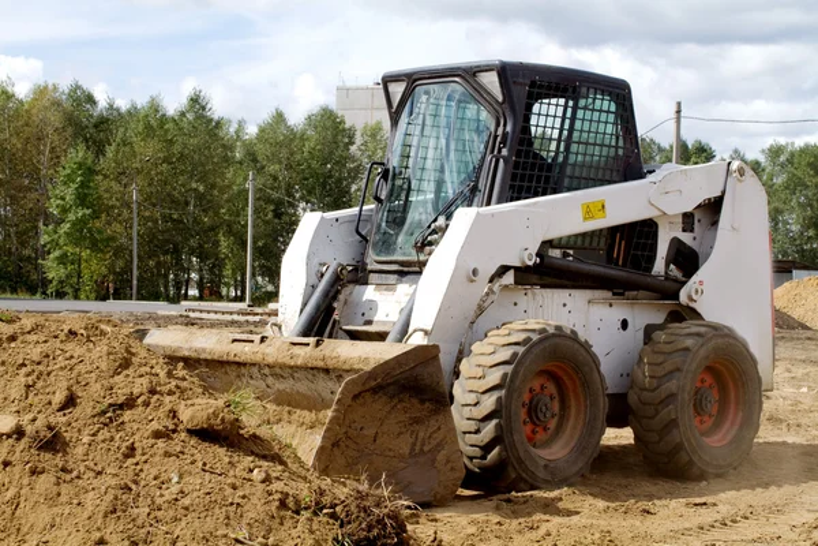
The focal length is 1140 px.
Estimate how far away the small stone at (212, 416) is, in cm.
575.8
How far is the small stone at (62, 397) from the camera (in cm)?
578.3
